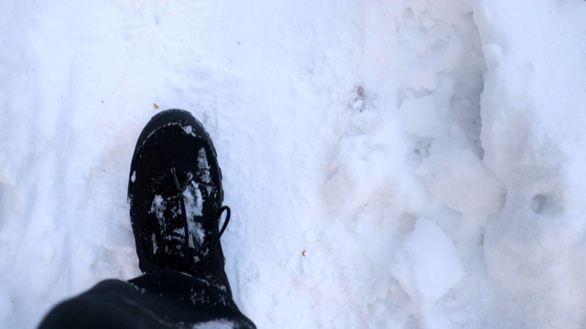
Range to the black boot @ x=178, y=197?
91.6 cm
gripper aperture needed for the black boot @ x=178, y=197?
11.2 cm
